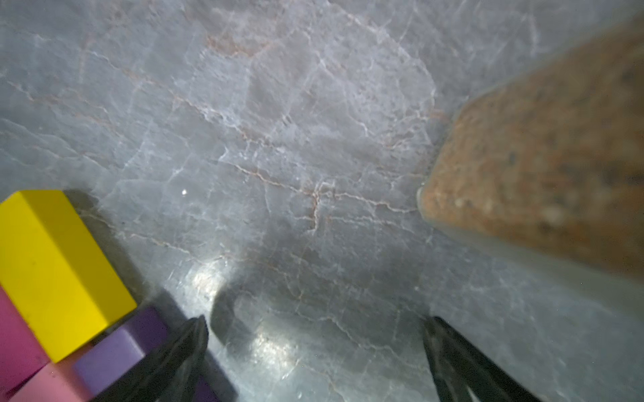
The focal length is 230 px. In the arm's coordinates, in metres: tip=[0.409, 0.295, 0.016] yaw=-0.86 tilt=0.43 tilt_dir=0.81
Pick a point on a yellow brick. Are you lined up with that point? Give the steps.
Yellow brick: at (63, 286)
Going straight down, the gripper lands at: (317, 322)
Offset right in the picture: about -0.098 m
Offset up in the picture: about 0.018 m
Picture right, in the arm's axes = (cos(yaw), sin(yaw)) = (cos(-0.86), sin(-0.86)) = (0.652, -0.758)
Picture up, in the arm's axes = (-sin(yaw), cos(yaw)) = (0.758, 0.652)
Move = offset right * picture right + offset up * picture up = -0.098 * (0.652, -0.758) + 0.018 * (0.758, 0.652) = (-0.050, 0.086) m
New position = tip + move = (0.409, 0.295) + (-0.050, 0.086) = (0.359, 0.381) m
Distance to move = sqrt((-0.050)^2 + 0.086^2) = 0.099 m
Lined up (within 0.02 m)? 0.099 >= 0.02, so no
